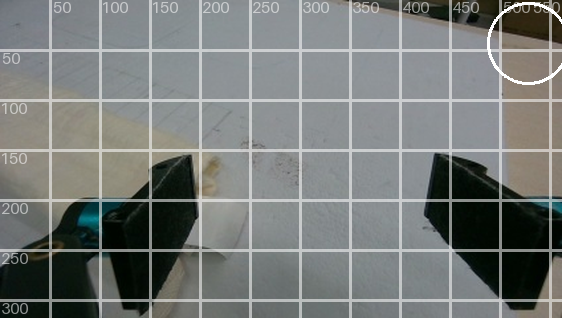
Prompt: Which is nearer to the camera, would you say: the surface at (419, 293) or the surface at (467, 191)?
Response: surface at (467, 191)

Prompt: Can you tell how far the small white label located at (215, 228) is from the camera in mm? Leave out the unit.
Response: 155

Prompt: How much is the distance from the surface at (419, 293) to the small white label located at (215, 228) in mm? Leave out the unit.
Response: 106

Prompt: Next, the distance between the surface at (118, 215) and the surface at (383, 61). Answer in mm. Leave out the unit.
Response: 279

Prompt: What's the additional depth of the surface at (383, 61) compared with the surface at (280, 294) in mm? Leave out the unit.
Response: 147

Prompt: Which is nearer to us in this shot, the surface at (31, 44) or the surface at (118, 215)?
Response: surface at (118, 215)

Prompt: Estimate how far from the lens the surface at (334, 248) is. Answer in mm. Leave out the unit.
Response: 151

